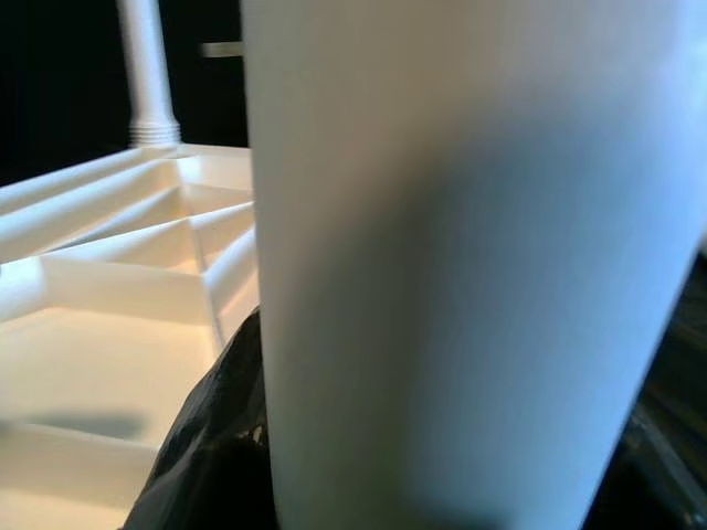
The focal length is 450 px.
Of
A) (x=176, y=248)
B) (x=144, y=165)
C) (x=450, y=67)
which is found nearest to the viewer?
(x=450, y=67)

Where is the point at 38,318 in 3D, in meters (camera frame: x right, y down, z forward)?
(-0.166, 0.030, 0.231)

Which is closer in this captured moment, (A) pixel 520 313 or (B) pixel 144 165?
(A) pixel 520 313

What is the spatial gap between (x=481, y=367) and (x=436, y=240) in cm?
1.7

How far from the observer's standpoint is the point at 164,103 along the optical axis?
0.547m

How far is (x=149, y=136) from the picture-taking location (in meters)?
0.545

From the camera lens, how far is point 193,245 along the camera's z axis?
0.311 m

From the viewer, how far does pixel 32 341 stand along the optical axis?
0.681 feet

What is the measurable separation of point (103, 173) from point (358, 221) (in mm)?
485

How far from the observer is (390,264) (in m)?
0.052

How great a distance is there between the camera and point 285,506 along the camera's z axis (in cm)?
6.3

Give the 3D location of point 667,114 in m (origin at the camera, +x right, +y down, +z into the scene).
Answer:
(0.032, -0.015, 0.046)

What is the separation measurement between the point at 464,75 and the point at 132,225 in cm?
34.5

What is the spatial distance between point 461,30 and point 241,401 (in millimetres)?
55

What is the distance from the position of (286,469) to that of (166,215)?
1.131 ft

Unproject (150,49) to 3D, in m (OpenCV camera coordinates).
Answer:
(-0.239, -0.249, 0.518)

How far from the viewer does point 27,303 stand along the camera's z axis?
0.244 m

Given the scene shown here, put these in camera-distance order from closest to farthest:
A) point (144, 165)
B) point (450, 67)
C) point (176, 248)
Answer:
point (450, 67) < point (176, 248) < point (144, 165)

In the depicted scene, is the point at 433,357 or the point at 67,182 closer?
the point at 433,357

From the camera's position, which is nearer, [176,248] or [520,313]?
[520,313]

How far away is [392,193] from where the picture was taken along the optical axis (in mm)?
49

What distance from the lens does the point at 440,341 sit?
0.054 meters

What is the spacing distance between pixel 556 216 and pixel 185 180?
1.546 ft
